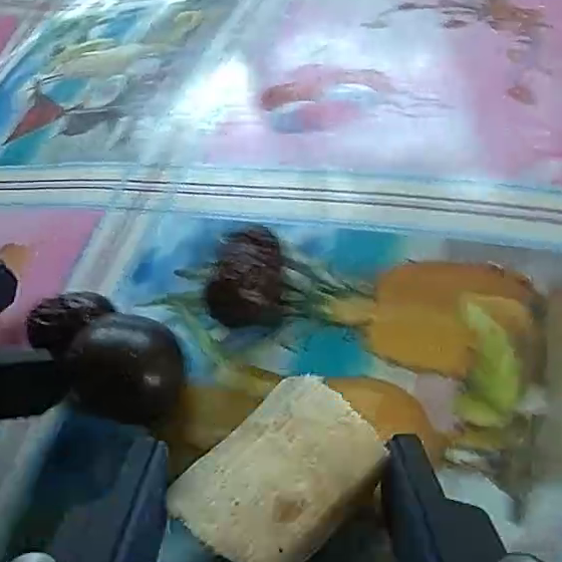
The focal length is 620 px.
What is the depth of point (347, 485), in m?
0.106
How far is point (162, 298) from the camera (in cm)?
17.1
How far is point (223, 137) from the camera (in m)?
0.206
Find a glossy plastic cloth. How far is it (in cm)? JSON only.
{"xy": [481, 110], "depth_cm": 18.4}
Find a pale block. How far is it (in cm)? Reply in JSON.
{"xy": [280, 477], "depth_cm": 10.5}
